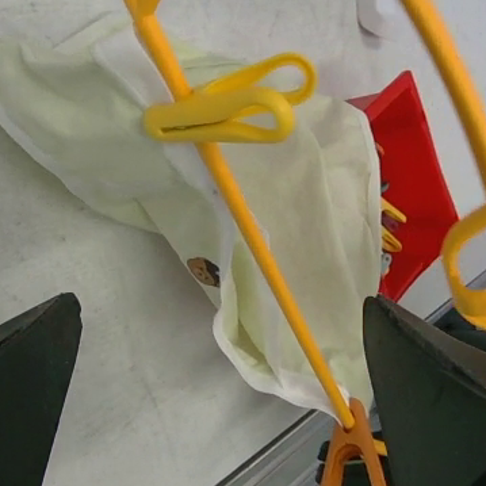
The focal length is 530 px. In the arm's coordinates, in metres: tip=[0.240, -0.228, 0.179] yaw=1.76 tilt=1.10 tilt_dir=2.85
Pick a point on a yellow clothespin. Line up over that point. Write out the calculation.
Yellow clothespin: pixel (224, 114)
Spot straight below the gripper: (18, 281)
Gap right in the picture ~ -0.002 m
Gap up in the picture ~ 0.054 m
Picture right, in the arm's axes = (cos(yaw), sin(yaw)) = (cos(1.76), sin(1.76)) = (-0.188, 0.982)
Picture up, in the arm's axes = (-sin(yaw), cos(yaw)) = (-0.982, -0.188)
Move = gap right * picture right + gap up * picture up = -0.002 * (-0.188, 0.982) + 0.054 * (-0.982, -0.188) = (-0.053, -0.012) m
Target = tip + move = (0.240, -0.228) + (-0.053, -0.012) = (0.187, -0.240) m
Distance to move = sqrt((-0.053)**2 + (-0.012)**2) = 0.054 m
Lined up to begin with (within 0.02 m)? 0.054 >= 0.02, so no
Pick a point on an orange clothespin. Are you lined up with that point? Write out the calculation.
Orange clothespin: pixel (354, 435)
Spot straight below the gripper: (18, 281)
Gap right in the picture ~ 0.127 m
Gap up in the picture ~ -0.076 m
Picture right, in the arm's axes = (cos(yaw), sin(yaw)) = (cos(1.76), sin(1.76)) = (-0.188, 0.982)
Picture up, in the arm's axes = (-sin(yaw), cos(yaw)) = (-0.982, -0.188)
Move = gap right * picture right + gap up * picture up = 0.127 * (-0.188, 0.982) + (-0.076) * (-0.982, -0.188) = (0.051, 0.139) m
Target = tip + move = (0.240, -0.228) + (0.051, 0.139) = (0.291, -0.089) m
Distance to move = sqrt(0.051**2 + 0.139**2) = 0.148 m
Lined up (within 0.02 m)? 0.148 >= 0.02, so no
